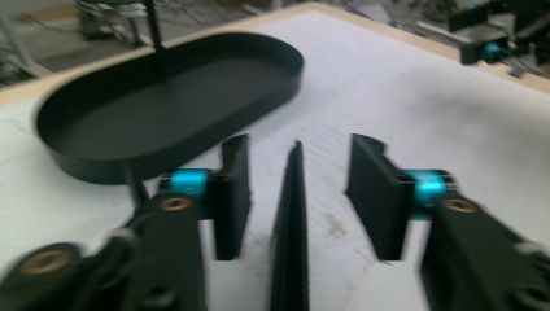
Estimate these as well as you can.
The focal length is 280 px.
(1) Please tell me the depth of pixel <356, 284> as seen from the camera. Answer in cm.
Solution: 18.9
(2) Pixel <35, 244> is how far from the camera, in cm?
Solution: 19.0
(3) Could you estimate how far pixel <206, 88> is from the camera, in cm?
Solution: 34.1
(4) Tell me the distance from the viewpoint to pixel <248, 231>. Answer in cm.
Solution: 21.0
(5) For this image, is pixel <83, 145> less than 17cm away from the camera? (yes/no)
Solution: No.
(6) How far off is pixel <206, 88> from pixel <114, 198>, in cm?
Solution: 17.2
